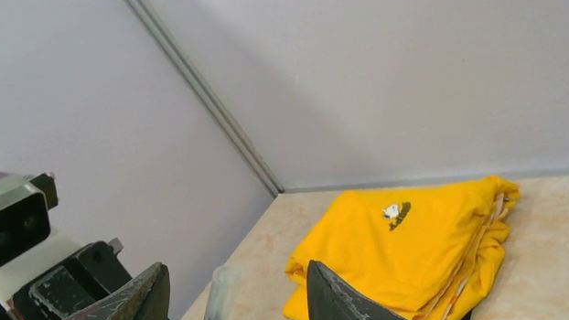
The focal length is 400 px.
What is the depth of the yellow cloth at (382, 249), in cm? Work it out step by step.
Physical span ≈ 28.7 cm
Edges: (300, 244), (503, 257)
Span in the image = sqrt((503 - 300)^2 + (257 - 244)^2) = 203 px
Depth = focal length * physical span / span in the image = 400 * 28.7 / 203 = 56.6 cm
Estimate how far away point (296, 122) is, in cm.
84.4
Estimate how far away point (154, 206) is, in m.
0.881
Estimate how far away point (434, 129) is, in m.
0.657
